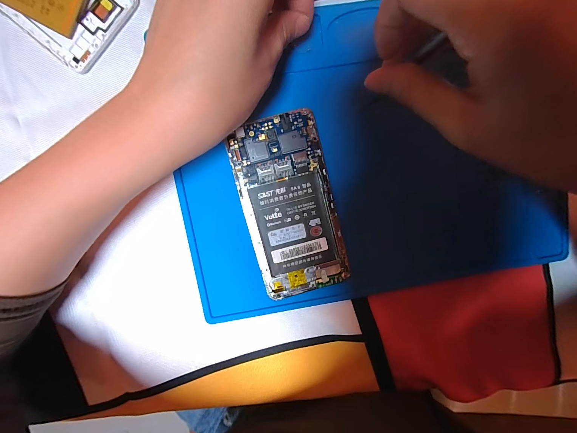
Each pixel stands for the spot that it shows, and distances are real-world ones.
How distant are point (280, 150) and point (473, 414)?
0.805 meters

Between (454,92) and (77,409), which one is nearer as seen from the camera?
(454,92)

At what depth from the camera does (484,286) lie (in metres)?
0.232

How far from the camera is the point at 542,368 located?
240 mm

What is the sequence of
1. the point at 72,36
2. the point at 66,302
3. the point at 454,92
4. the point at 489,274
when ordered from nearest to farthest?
the point at 454,92, the point at 72,36, the point at 66,302, the point at 489,274

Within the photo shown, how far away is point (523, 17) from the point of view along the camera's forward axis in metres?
0.077

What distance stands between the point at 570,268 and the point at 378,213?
18.3 centimetres

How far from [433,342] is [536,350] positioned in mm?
109

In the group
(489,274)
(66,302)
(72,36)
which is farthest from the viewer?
(489,274)

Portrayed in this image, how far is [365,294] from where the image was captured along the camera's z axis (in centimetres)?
22.0

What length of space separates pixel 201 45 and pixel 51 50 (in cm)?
14.6

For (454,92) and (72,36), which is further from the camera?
(72,36)

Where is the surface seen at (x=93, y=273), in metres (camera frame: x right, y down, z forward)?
(-0.155, 0.045, 0.201)

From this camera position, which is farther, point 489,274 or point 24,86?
point 489,274

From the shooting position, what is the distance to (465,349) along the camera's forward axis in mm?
233

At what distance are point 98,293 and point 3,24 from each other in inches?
7.97

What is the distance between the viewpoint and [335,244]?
0.678 feet

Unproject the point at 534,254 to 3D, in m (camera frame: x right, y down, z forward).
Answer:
(0.218, 0.034, 0.226)

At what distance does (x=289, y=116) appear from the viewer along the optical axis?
19.0 centimetres

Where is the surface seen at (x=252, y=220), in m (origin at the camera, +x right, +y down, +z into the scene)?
(-0.028, 0.003, 0.199)

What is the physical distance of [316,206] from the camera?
203 mm

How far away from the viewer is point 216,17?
11.2 centimetres
